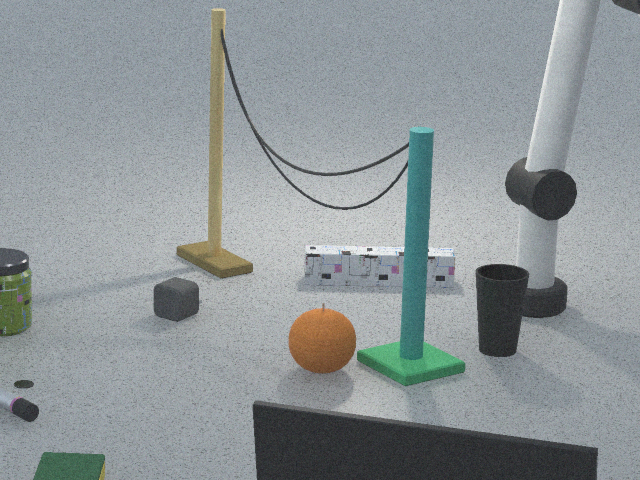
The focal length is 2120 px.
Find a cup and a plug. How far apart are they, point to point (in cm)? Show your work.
Cup: at (500, 307), depth ≈ 259.4 cm
Plug: at (176, 299), depth ≈ 269.2 cm
Offset across the image ≈ 40.2 cm
Depth offset = 269.2 − 259.4 = 9.8 cm
Straight-line distance = √(offset across the image² + depth offset²) = √(40.2² + 9.8²) = 41.4 cm
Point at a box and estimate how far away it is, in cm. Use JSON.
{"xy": [372, 266], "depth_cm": 285.0}
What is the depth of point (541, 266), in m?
2.754
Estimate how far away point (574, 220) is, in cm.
317.3
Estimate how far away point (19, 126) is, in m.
3.586
